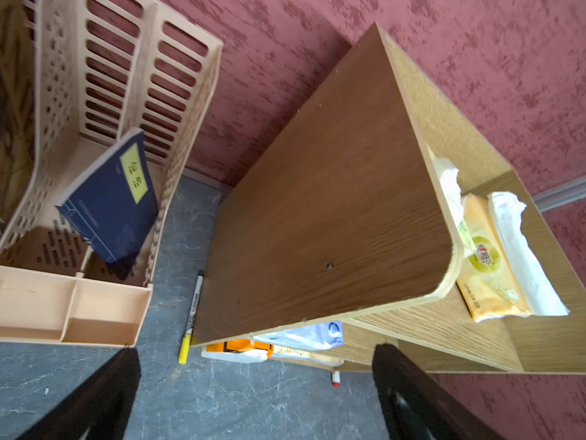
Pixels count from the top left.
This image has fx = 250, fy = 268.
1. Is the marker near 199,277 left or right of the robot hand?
left
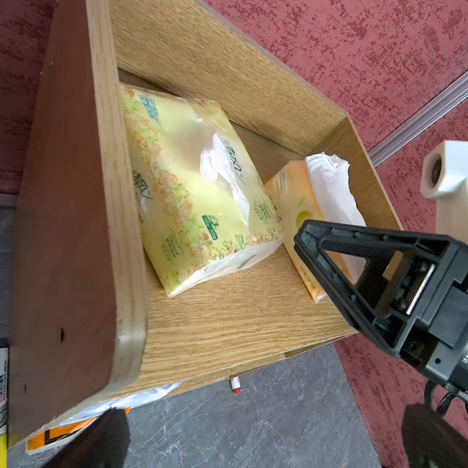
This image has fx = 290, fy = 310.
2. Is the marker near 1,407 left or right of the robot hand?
left
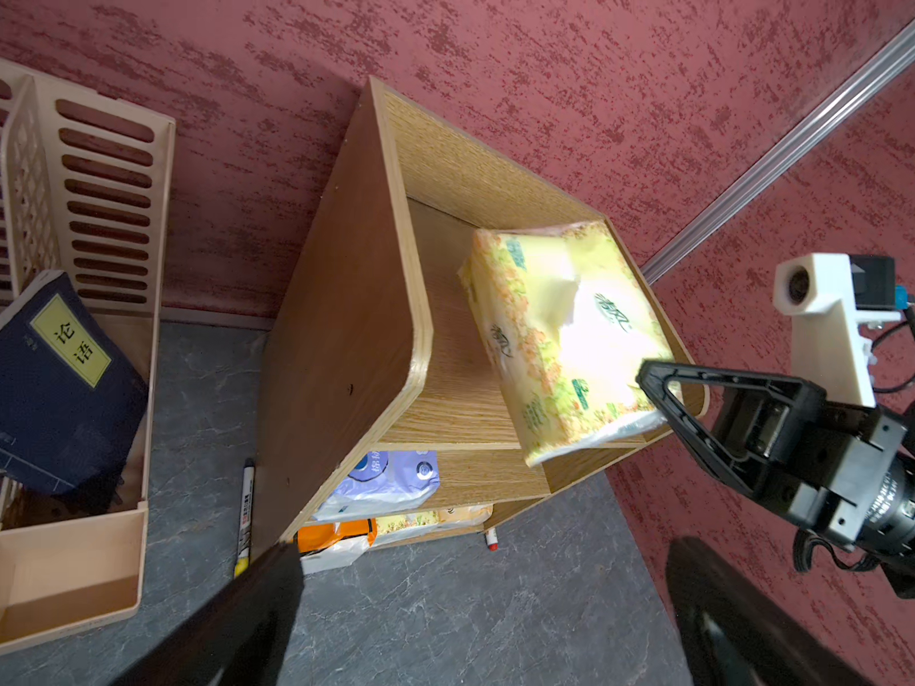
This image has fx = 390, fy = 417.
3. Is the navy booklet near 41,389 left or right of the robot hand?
left
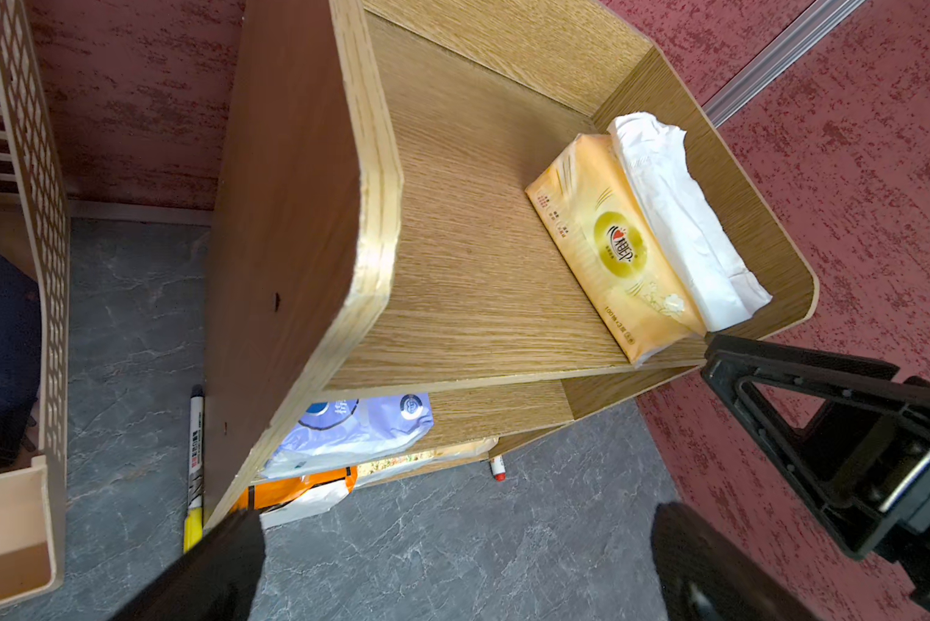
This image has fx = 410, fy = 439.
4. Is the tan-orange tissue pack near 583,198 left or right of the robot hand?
right
